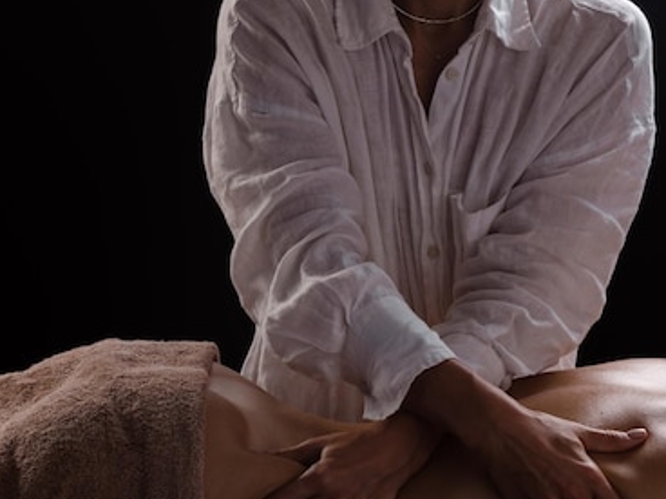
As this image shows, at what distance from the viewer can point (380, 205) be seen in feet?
8.46

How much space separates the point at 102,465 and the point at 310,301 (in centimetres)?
40

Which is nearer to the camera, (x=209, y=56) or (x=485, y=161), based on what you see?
(x=485, y=161)

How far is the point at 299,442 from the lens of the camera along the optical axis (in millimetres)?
2271

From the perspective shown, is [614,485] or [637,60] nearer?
[614,485]

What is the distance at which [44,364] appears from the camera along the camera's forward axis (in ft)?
7.86

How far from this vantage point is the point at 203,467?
7.02ft

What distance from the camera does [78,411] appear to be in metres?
2.15

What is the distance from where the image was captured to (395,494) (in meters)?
2.19

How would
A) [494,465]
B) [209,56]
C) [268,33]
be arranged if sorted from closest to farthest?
[494,465] → [268,33] → [209,56]

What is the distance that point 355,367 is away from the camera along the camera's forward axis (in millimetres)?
2345

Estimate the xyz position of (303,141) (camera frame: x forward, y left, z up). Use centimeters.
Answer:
(249, 4, 15)

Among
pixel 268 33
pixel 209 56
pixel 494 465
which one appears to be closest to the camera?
pixel 494 465

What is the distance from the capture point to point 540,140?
8.34 ft

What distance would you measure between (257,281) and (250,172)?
0.16m

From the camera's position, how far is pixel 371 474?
85.0 inches

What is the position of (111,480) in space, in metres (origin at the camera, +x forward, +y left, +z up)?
(2.10, 0.26, -0.27)

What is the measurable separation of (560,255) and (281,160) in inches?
16.0

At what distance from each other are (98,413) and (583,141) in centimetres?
82

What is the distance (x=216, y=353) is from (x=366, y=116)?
0.44 m

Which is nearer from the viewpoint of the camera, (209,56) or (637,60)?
(637,60)

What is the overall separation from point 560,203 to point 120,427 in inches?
28.4

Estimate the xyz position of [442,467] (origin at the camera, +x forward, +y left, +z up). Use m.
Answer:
(2.23, -0.14, -0.27)
